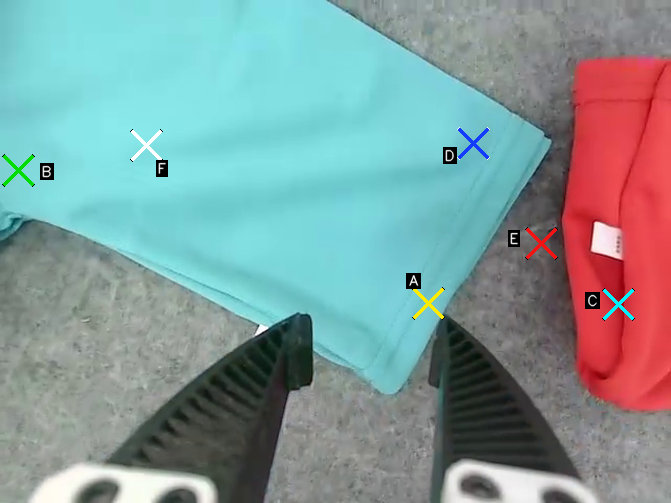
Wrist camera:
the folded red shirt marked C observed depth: 0.212 m
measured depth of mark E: 0.236 m
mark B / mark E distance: 0.242 m
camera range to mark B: 0.202 m
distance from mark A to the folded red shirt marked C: 0.083 m
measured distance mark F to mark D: 0.150 m
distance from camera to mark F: 0.209 m
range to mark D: 0.226 m
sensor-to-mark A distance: 0.231 m
